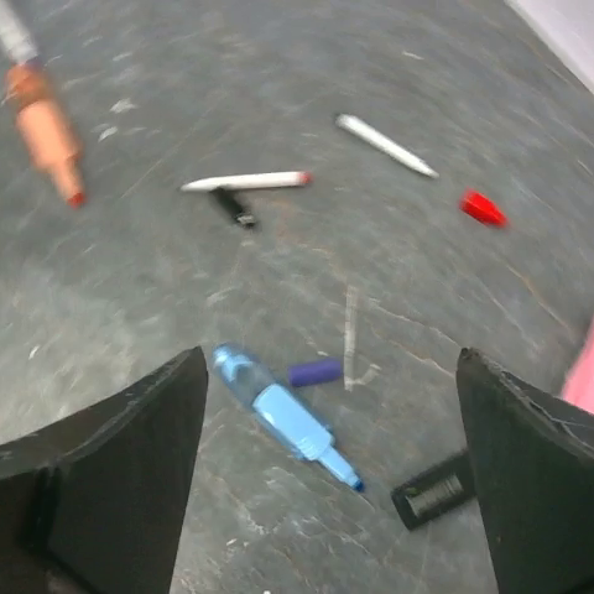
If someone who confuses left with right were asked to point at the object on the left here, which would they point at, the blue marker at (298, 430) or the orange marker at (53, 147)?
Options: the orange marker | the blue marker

the blue marker

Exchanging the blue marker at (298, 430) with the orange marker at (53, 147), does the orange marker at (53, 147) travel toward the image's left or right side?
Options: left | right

right

